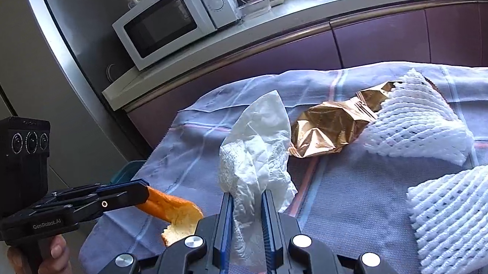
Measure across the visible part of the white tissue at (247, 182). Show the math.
Physical size ~ 4.1 cm
Opposite edges: (220, 185), (290, 178)
Apparent size = sqrt((290 - 220)**2 + (185 - 178)**2) = 70 px
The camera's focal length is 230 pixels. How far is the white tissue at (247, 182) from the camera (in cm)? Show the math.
Depth = focal length * physical size / apparent size = 230 * 4.1 / 70 = 13.5 cm
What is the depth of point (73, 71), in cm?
56.0
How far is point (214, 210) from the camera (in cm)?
22.2
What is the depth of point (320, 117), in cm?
24.0
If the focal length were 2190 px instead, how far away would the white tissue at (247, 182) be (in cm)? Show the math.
Depth = focal length * physical size / apparent size = 2190 * 4.1 / 70 = 128.3 cm
